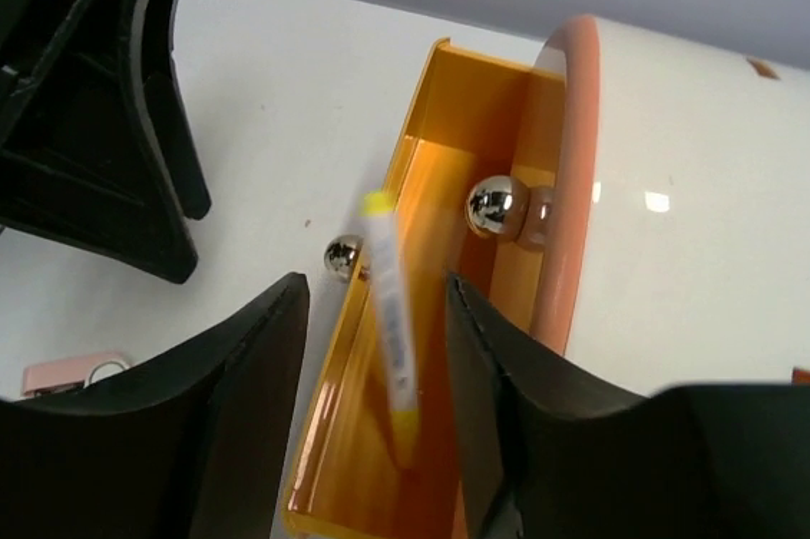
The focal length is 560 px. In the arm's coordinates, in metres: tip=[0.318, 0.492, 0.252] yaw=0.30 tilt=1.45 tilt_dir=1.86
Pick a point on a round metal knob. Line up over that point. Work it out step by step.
Round metal knob: pixel (343, 253)
Spot straight below the gripper: (355, 450)
Error right in the picture: about -0.011 m
Error up in the picture: about 0.057 m
Picture right, in the arm's axes = (cos(yaw), sin(yaw)) = (cos(0.30), sin(0.30)) = (0.955, 0.296)
Picture up, in the arm's axes = (-sin(yaw), cos(yaw)) = (-0.296, 0.955)
Move = error right * picture right + error up * picture up = -0.011 * (0.955, 0.296) + 0.057 * (-0.296, 0.955) = (-0.027, 0.051) m
Goal = tip + move = (0.318, 0.492) + (-0.027, 0.051) = (0.291, 0.543) m
Length of the move = sqrt((-0.027)^2 + 0.051^2) = 0.058 m
Lined up already (within 0.02 m)? 0.058 >= 0.02, so no
